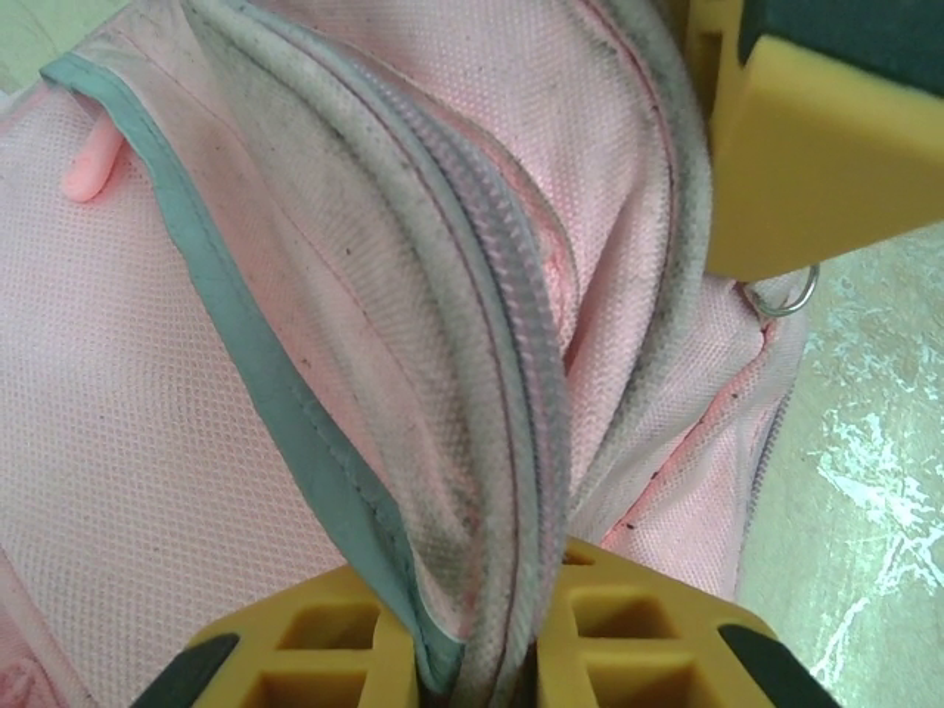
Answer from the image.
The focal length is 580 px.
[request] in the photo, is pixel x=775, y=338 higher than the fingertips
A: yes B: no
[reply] A: yes
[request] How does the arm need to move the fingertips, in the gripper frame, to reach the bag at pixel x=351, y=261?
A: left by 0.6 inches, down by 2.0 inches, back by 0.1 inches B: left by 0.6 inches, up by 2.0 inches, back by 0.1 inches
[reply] B: left by 0.6 inches, up by 2.0 inches, back by 0.1 inches
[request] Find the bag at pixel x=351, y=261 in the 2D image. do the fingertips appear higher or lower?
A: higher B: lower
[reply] B: lower
